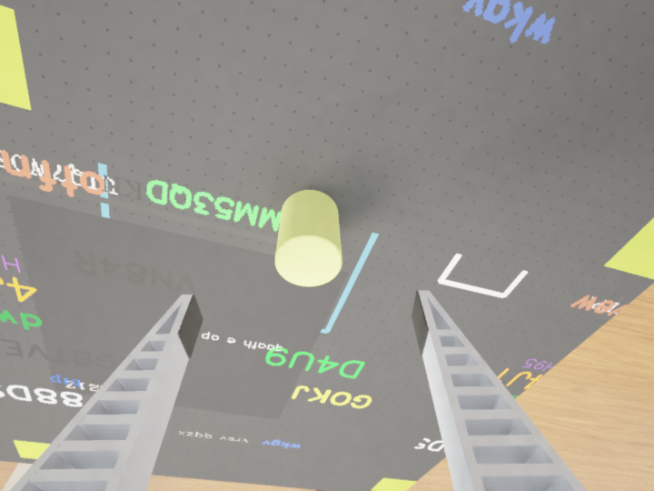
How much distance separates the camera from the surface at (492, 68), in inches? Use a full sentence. The camera is separated from the surface at (492, 68) by 6.2 inches.
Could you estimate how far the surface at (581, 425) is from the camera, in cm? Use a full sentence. Along the camera's viewing axis, the surface at (581, 425) is 200.7 centimeters out.
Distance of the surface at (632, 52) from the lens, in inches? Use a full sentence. The range from the camera to the surface at (632, 52) is 6.0 inches.
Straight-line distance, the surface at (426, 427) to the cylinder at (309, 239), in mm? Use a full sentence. The segment joining the surface at (426, 427) and the cylinder at (309, 239) has a length of 289 millimeters.
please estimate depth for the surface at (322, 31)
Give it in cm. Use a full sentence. The estimated depth of the surface at (322, 31) from the camera is 14.6 centimeters.
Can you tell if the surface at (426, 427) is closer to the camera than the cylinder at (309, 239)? No.
